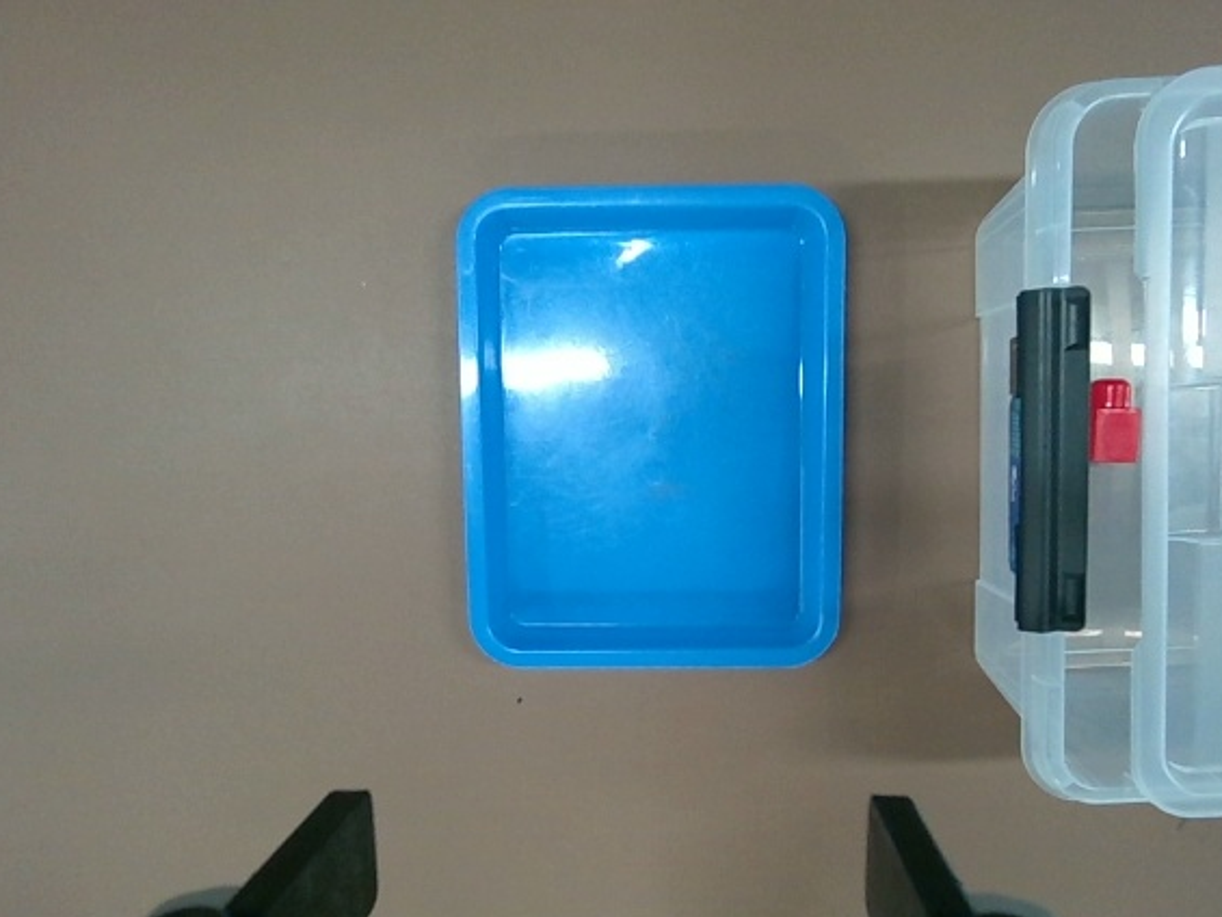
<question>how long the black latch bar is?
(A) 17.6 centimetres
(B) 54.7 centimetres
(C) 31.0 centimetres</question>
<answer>A</answer>
